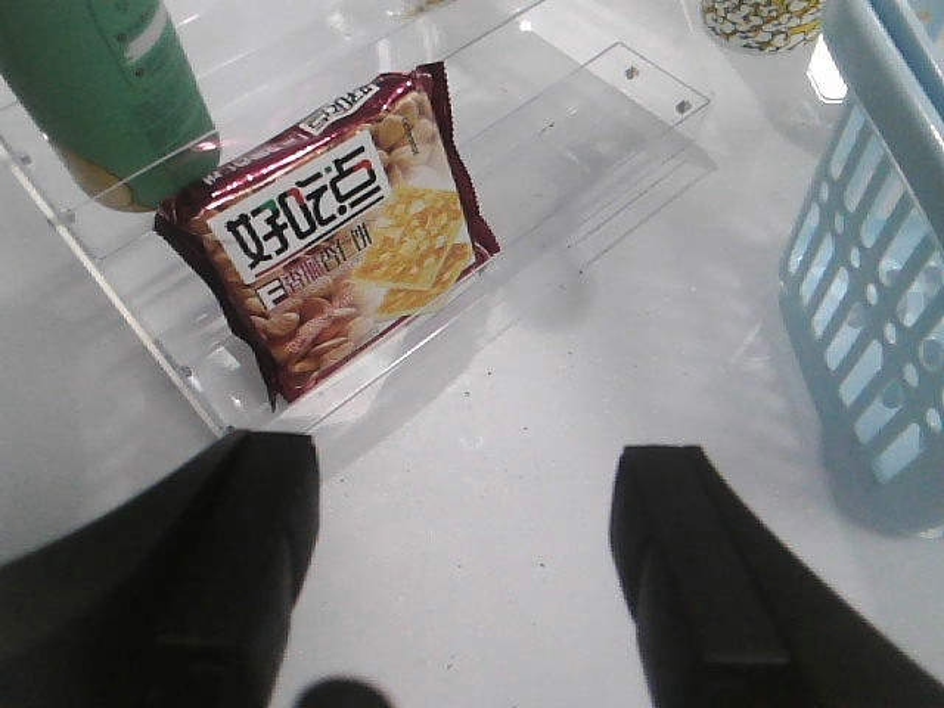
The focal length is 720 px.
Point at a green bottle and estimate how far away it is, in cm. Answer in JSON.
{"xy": [105, 89], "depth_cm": 27.1}
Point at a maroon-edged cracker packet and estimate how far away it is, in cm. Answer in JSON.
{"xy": [332, 227], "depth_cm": 32.6}
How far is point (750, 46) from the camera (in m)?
0.517
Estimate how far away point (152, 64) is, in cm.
27.7
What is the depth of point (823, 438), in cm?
36.7
